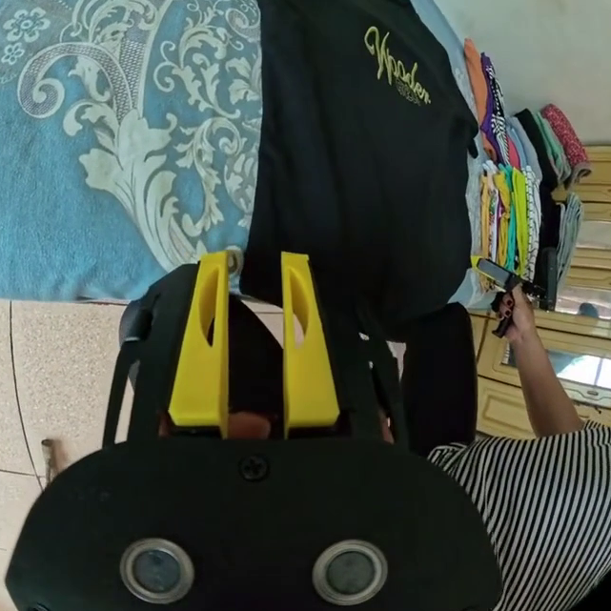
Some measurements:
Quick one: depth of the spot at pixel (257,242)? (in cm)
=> 24.2 cm
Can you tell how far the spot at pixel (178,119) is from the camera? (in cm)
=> 17.4 cm
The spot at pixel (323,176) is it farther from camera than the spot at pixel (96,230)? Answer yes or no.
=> yes
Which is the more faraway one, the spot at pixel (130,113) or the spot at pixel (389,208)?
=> the spot at pixel (389,208)
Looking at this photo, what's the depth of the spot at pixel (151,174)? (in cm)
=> 16.9 cm
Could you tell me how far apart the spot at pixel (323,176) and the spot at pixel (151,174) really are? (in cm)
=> 19.6 cm
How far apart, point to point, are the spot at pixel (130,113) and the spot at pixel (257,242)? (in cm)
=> 16.3 cm
